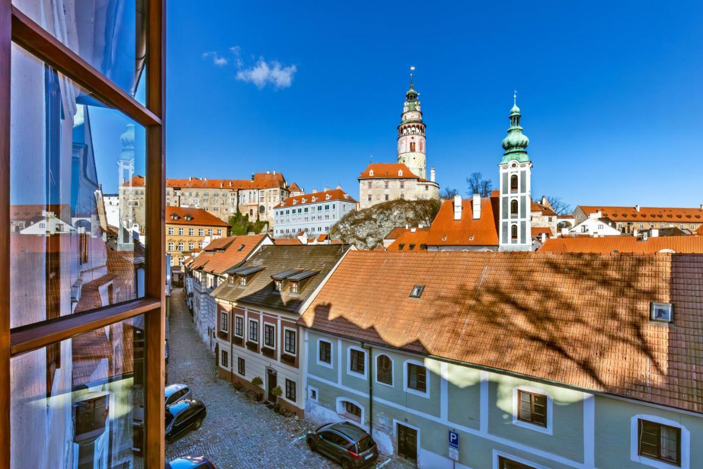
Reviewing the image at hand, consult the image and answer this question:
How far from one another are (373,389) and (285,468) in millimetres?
3567

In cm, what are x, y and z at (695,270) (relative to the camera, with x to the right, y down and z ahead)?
(904, 94, 943)

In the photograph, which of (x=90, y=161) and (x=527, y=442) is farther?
(x=527, y=442)

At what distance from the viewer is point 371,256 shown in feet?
53.4

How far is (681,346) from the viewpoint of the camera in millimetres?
8383

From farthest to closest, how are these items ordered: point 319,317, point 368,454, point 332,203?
point 332,203, point 319,317, point 368,454

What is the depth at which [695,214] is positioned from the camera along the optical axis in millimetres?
78188

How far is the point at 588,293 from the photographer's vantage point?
1018cm

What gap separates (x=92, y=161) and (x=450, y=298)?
11.5 m

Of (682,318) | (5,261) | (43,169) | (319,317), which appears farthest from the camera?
(319,317)

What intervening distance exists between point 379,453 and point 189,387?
9.90m

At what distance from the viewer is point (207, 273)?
25.0 meters

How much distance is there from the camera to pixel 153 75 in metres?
2.19

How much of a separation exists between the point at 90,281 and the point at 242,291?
1750 cm

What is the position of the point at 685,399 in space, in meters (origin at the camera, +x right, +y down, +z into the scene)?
(7.10, 3.51, 7.64)

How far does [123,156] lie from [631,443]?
35.8 feet

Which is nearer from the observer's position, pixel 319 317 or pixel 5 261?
pixel 5 261

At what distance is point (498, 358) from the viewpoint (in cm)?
968

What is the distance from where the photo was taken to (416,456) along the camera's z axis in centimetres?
1113

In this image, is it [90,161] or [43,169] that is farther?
[90,161]

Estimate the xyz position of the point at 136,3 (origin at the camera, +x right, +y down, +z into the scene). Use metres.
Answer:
(-1.34, -1.44, 2.24)

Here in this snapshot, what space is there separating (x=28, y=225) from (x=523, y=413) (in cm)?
1086

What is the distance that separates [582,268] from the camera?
10.9 meters
